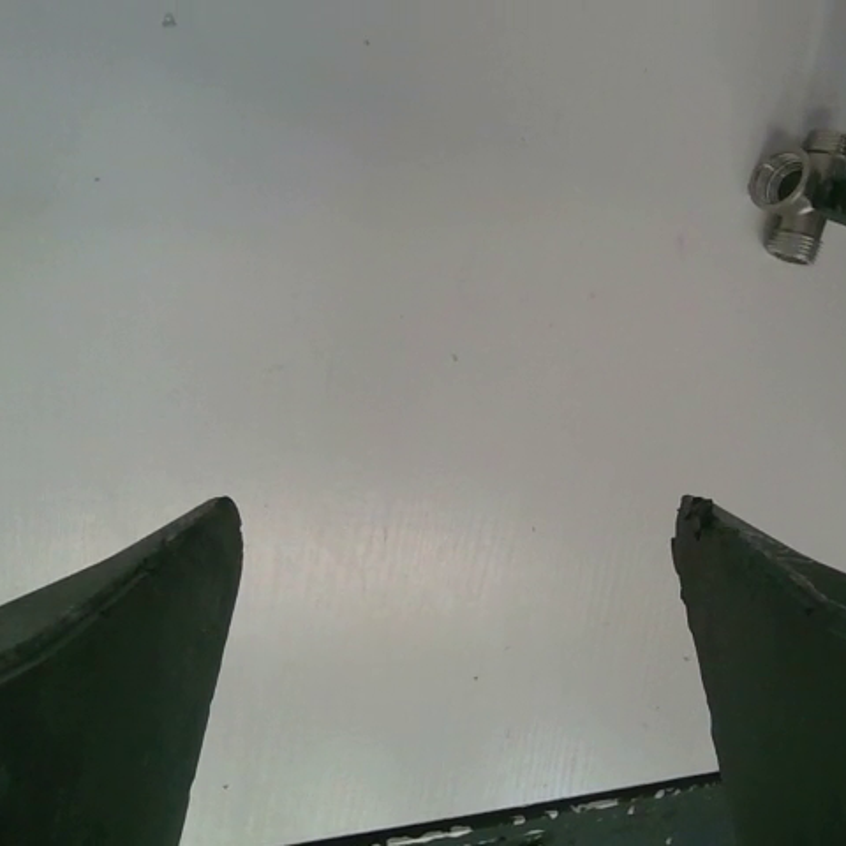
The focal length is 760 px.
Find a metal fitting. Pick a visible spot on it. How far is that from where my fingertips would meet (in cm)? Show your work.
Where the fingertips would meet: pixel (457, 516), depth ≈ 14.9 cm
Metal fitting: pixel (795, 175), depth ≈ 30.0 cm
Ahead = object depth - fingertip depth = 30.0 - 14.9 = 15.1 cm
Right of the fingertips ≈ 13.3 cm
Down from the fingertips ≈ -11.8 cm
Total distance = √(ahead² + right² + down²) = √(15.1² + 13.3² + (-11.8)²) = 23.3 cm
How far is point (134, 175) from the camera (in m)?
0.218
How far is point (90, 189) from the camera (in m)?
0.215
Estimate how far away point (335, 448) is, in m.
0.264
